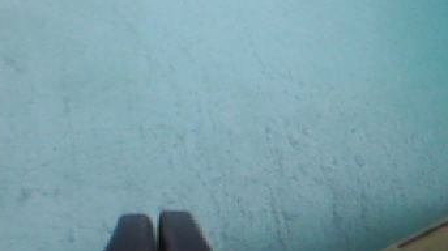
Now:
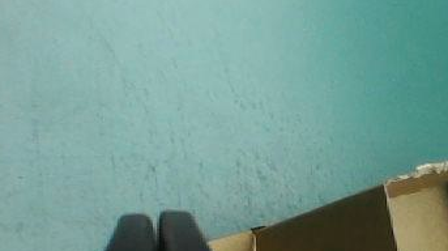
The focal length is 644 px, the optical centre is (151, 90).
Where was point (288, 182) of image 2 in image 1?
[321, 145]
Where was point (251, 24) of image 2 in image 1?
out of view
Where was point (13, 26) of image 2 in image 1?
[41, 16]
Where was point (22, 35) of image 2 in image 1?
[50, 24]
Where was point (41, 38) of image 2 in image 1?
[68, 25]
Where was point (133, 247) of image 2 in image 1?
on the gripper
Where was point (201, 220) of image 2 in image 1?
[232, 182]
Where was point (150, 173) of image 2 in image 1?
[179, 141]
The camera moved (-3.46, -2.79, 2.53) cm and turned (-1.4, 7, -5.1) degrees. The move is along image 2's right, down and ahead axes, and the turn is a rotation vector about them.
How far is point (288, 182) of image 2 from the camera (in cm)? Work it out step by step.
Same point in image 1: (321, 145)
Lens distortion: small
Corrected for the turn = (321, 145) rotated by (1.4, -7, 5.1) degrees = (234, 139)
Disparity in x = 234 - 288 = -54 px
Pixels from centre = 234 - 151 = 83 px
Depth = (focal length * move right - pixels from centre * move ahead) / disparity = (644 * (-3.46) - 83 * 2.53) / (-54) = (-2228.24 - 209.99) / (-54) = -2438.23 / (-54) = 45.2 cm
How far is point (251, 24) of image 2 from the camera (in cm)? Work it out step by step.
Same point in image 1: out of view, so can't triangulate
Estimated depth ≈ 49.9 cm
